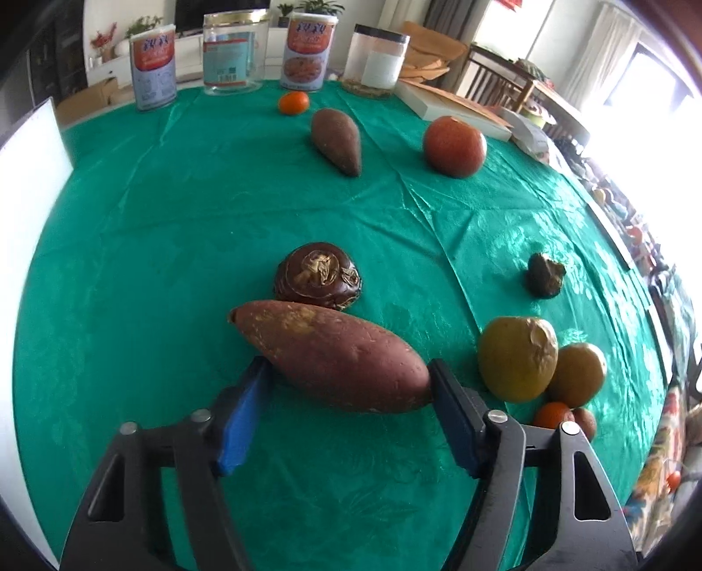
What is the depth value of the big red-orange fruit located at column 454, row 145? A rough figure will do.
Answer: 214mm.
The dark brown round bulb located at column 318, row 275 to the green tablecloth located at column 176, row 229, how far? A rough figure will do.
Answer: 110mm.
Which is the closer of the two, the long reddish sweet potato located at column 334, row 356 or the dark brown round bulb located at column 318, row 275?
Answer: The long reddish sweet potato.
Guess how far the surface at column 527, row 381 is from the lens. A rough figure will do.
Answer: 109mm.
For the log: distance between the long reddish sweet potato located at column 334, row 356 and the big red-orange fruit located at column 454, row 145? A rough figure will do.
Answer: 227mm.
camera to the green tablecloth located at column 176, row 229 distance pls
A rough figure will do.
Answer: 149mm.
